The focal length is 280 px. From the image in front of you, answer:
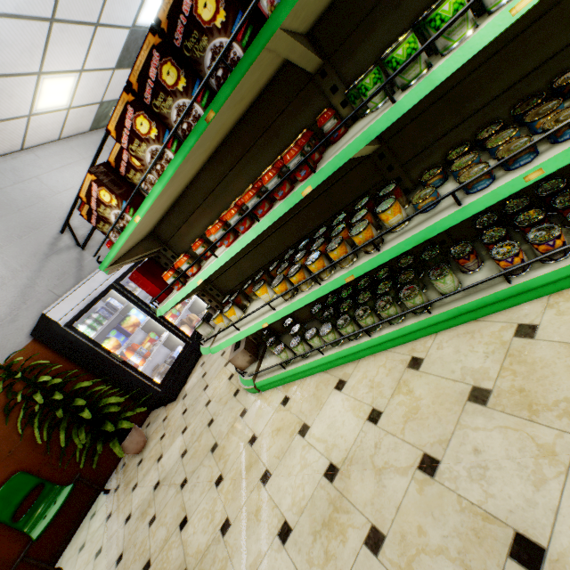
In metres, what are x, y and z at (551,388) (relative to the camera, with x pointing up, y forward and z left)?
(-0.47, 1.29, -1.21)

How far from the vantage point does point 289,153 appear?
152cm

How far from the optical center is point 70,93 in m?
5.50

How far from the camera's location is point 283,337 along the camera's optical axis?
3166mm

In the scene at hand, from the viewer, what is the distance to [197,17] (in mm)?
1249

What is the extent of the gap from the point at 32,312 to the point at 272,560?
5124 millimetres

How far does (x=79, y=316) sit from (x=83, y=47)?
461cm

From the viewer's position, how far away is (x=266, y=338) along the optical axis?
10.3 ft

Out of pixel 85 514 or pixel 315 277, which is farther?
pixel 85 514

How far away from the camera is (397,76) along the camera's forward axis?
124 cm

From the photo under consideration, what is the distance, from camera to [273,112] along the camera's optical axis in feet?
6.21

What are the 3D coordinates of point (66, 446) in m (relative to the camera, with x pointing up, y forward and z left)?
(-2.16, 3.80, 2.92)

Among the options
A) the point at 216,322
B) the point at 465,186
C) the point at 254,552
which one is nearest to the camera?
the point at 465,186

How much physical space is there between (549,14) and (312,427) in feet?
8.90

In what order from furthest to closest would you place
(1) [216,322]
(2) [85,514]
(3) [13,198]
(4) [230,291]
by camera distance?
(3) [13,198], (2) [85,514], (4) [230,291], (1) [216,322]

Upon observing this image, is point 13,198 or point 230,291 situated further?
point 13,198

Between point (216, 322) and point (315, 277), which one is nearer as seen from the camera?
point (315, 277)

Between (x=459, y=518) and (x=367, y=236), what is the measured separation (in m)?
1.40

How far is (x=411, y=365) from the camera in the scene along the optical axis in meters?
1.91

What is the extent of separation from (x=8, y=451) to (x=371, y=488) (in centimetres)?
484

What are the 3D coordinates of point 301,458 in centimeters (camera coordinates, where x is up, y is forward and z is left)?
(-124, 203, -12)

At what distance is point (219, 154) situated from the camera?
2.15 meters

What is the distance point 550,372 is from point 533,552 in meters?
0.73
